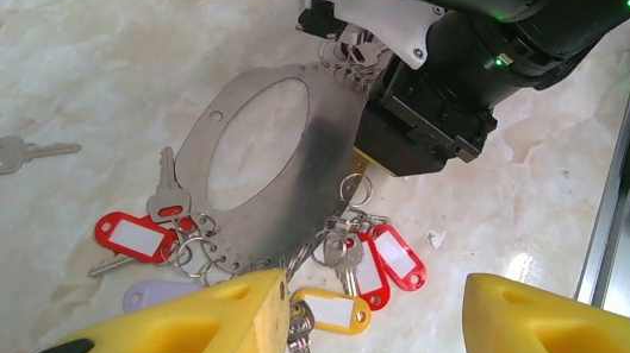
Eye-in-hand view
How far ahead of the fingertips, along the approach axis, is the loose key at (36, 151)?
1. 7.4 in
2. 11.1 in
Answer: 1
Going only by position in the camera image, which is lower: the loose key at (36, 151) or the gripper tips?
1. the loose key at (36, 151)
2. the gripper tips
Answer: 2
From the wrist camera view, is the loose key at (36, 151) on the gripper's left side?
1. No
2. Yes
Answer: 2
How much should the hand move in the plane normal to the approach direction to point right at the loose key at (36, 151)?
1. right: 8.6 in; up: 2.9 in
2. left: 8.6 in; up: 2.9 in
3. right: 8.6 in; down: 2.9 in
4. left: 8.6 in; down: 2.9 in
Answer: 4
